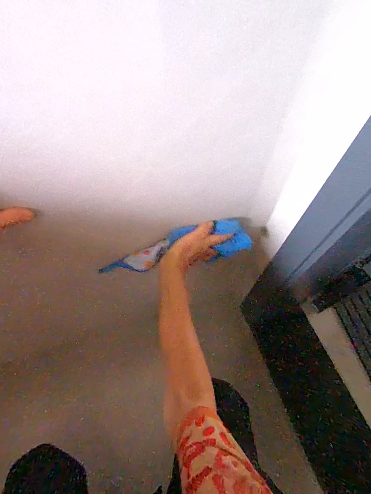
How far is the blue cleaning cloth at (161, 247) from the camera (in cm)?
43.9
